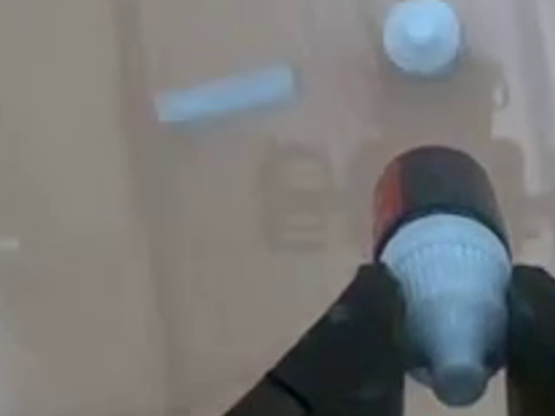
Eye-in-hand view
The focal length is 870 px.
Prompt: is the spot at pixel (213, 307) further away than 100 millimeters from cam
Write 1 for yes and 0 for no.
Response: 1

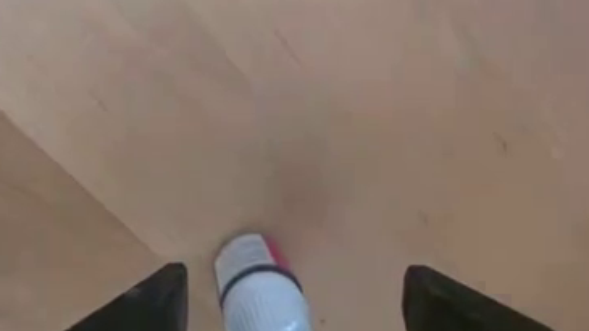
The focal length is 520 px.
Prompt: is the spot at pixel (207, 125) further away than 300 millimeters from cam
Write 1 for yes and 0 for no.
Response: 0

